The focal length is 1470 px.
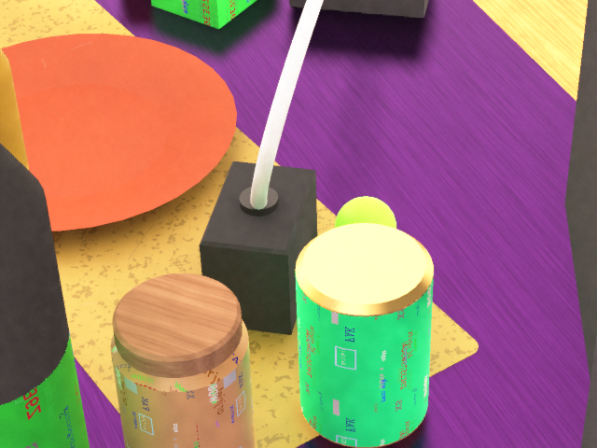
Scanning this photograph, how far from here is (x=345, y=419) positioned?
0.81m

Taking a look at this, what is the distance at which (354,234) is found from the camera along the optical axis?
2.640 feet

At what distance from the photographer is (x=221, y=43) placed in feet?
3.81

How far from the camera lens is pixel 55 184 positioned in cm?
102.0

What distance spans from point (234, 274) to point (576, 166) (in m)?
0.22

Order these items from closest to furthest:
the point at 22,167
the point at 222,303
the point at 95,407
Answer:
the point at 22,167
the point at 222,303
the point at 95,407

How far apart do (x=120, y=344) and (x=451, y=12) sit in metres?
0.56

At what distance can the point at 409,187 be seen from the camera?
1.01m

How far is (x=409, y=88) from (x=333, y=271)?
0.35 meters

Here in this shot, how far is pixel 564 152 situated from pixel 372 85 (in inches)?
6.27

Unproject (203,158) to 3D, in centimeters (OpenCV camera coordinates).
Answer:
(-6.6, -4.6, 102.0)

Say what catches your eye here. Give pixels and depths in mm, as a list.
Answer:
- can [364, 334]: 770 mm

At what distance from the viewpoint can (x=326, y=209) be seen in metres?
1.00

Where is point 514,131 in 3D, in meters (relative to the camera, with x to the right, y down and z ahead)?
(0.156, -0.067, 1.061)

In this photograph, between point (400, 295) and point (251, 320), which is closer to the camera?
point (400, 295)

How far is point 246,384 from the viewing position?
29.72 inches

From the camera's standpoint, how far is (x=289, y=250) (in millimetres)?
863

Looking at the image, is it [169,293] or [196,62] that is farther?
[196,62]
